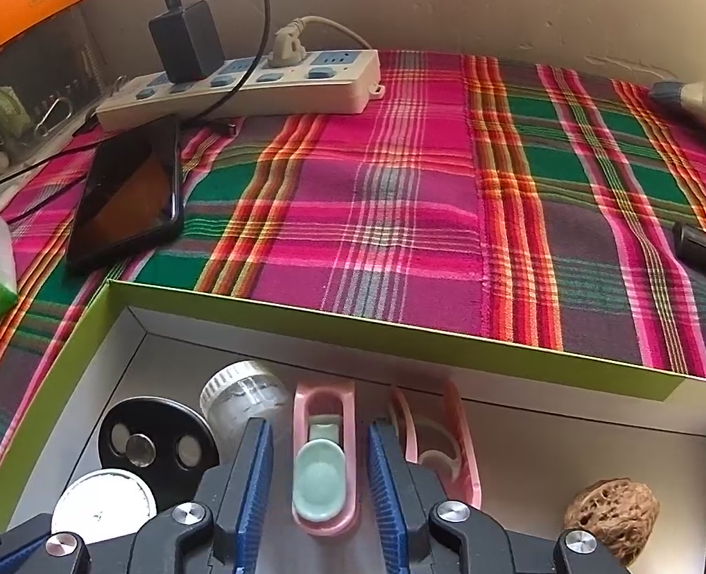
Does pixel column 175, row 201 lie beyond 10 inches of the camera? No
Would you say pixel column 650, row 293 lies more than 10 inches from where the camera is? No
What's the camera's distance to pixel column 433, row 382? Approx. 5.1 inches
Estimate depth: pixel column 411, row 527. Approx. 2.8 inches
